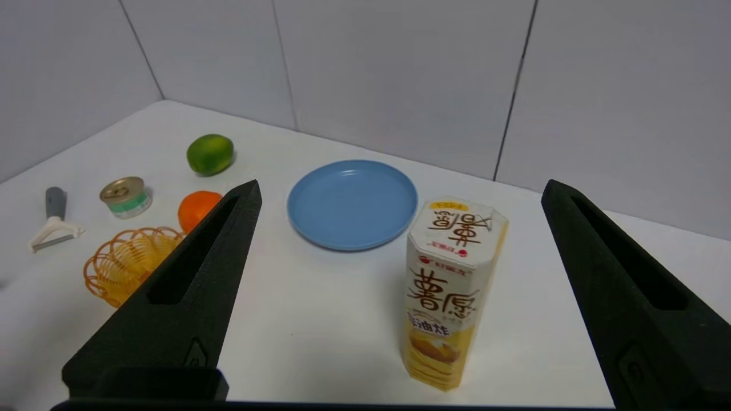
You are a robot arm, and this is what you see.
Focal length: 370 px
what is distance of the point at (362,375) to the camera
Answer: Depth: 39.3 centimeters.
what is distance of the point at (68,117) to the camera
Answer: Depth: 74.6 centimeters.
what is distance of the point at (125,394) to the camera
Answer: Depth: 5.5 centimeters.
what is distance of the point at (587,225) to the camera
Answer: Depth: 9.3 centimeters.
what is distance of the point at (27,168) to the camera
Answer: Depth: 71.6 centimeters.
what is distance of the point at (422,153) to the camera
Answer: Depth: 65.6 centimeters.
